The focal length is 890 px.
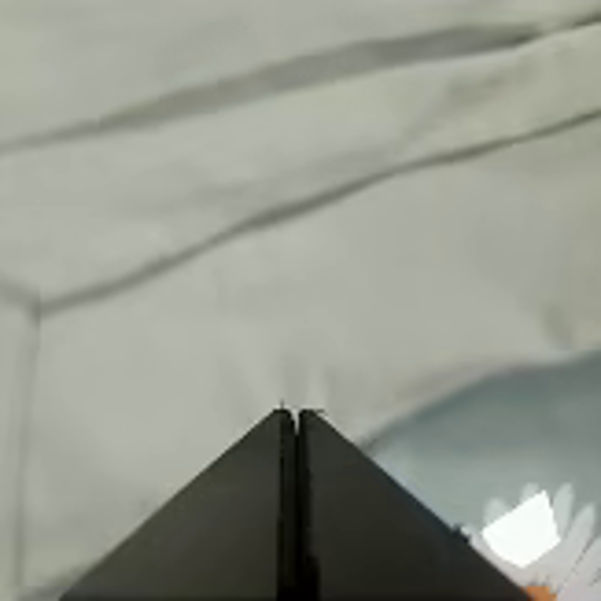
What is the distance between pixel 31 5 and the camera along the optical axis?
0.829ft

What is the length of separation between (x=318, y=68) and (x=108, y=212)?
3.62 inches

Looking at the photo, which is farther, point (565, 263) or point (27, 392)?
point (565, 263)

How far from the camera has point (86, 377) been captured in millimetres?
265

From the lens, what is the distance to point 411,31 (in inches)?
12.87

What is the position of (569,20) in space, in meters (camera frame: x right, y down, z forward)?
(0.114, -0.119, 0.375)

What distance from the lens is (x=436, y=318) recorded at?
34.0 cm

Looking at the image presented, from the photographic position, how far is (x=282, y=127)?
0.981ft

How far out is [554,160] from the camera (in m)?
0.373

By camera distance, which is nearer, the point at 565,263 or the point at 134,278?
the point at 134,278

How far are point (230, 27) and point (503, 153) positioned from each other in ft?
0.425

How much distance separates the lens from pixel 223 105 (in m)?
0.287

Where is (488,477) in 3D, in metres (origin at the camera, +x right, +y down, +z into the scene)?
(0.075, 0.071, 0.354)

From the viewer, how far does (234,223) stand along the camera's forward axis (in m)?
0.291

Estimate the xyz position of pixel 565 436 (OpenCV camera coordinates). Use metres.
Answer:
(0.114, 0.059, 0.379)

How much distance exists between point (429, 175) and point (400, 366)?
74 millimetres

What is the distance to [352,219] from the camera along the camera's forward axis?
317mm

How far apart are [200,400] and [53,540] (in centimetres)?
6.1

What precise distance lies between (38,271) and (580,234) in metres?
0.235

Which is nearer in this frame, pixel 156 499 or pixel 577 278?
pixel 156 499

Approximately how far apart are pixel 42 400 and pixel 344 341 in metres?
0.109
